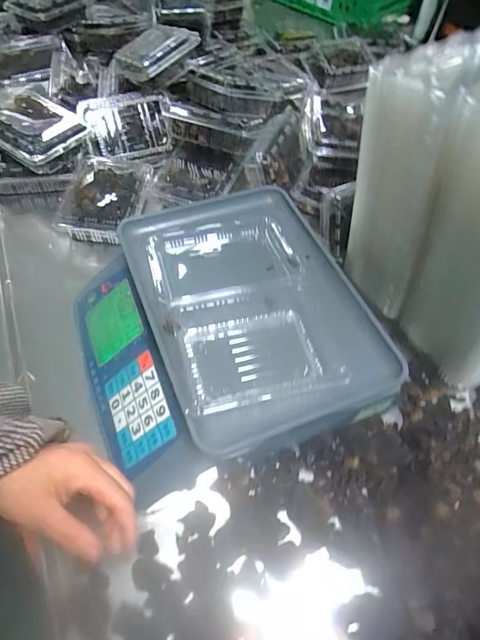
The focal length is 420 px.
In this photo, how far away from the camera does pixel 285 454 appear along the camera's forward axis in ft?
1.68

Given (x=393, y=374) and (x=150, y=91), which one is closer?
(x=393, y=374)

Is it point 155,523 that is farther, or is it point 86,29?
point 86,29

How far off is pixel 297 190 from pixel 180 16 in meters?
0.39

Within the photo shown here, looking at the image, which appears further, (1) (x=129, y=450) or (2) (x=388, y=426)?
(2) (x=388, y=426)

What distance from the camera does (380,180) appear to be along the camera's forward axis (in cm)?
52.5

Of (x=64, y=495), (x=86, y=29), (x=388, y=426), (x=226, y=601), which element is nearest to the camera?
(x=64, y=495)

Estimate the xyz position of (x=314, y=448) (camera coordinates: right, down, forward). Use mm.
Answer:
(91, 156, 513)

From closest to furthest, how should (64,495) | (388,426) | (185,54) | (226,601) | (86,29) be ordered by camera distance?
(64,495), (226,601), (388,426), (185,54), (86,29)

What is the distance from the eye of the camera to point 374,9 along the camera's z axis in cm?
99.8

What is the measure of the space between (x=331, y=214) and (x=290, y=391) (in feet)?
1.10

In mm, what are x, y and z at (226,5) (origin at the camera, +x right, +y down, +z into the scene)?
(-29, -673, 905)

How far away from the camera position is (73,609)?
0.42 m

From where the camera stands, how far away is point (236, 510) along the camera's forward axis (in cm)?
48.6

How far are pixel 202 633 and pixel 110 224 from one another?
21.53 inches

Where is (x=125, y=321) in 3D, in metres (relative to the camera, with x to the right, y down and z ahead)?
(-0.147, 0.002, 0.543)

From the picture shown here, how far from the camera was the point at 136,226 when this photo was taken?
55.3 centimetres

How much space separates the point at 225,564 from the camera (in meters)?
0.46

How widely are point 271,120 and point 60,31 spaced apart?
534mm

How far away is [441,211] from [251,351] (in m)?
0.26

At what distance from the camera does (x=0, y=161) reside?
28.10 inches

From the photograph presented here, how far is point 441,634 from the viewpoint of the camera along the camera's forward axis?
0.40 m

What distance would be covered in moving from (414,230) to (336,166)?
0.905ft
